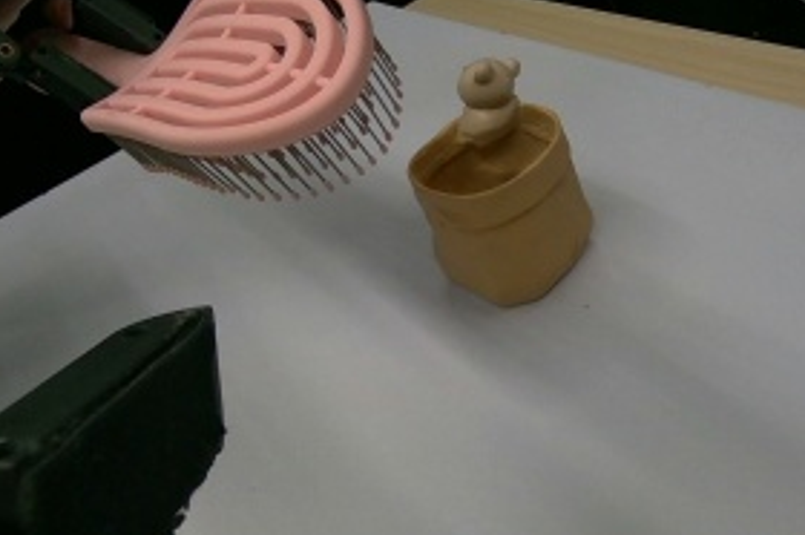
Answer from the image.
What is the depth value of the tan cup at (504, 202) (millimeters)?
The tan cup at (504, 202) sits about 274 mm away.
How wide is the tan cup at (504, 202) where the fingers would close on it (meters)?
roughly 0.072 m
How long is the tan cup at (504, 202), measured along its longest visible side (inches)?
4.6 in, roughly.
